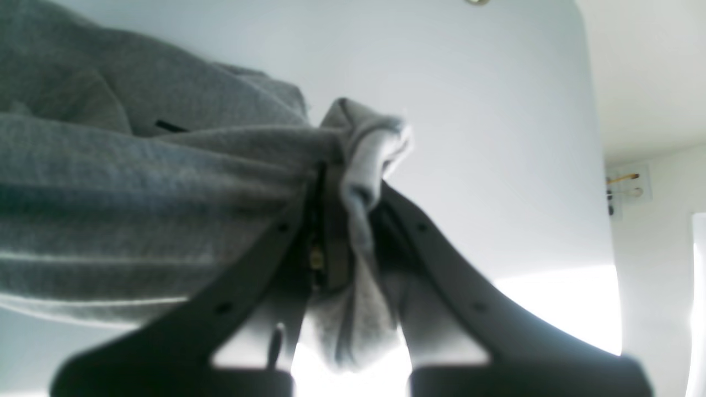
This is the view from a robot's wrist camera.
**Of the spot at pixel (584, 276) and the spot at pixel (670, 207), which has the smaller depth?**
spot at pixel (584, 276)

**which is nearer, the spot at pixel (536, 155) or the spot at pixel (691, 165)**
spot at pixel (536, 155)

**quick q: the spot at pixel (216, 295) under 5 inches from the cam?**
Yes.

